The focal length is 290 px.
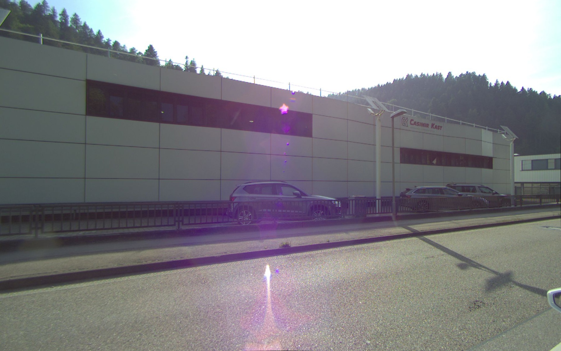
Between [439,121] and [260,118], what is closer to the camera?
[260,118]

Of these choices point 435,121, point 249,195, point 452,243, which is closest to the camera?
point 452,243

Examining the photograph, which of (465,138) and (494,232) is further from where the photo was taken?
(465,138)

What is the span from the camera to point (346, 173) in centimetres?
1994

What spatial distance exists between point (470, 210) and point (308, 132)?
9678 millimetres

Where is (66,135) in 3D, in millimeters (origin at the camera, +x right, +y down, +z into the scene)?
(-9207, -1716, 12261)

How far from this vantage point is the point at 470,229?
28.4 feet

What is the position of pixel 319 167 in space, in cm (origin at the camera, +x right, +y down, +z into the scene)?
(242, -61, 1873)

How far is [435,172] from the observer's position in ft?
84.9

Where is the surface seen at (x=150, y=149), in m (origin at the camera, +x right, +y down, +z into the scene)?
(-6.39, -1.30, 13.91)

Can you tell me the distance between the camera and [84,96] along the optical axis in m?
12.6

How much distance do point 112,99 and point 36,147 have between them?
11.4 ft

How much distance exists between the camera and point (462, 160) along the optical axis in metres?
28.4

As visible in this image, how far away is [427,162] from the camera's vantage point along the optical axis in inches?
988

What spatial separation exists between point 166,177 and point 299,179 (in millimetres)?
7684

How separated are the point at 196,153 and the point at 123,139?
10.9 ft

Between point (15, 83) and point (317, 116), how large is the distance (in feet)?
48.5

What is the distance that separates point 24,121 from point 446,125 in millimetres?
29811

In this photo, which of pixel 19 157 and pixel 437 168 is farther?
pixel 437 168

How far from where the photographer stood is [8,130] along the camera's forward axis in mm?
11306

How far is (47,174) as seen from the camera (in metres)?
11.9

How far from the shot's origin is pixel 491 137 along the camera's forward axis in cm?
3117

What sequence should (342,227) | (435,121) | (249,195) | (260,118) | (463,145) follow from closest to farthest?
(342,227), (249,195), (260,118), (435,121), (463,145)
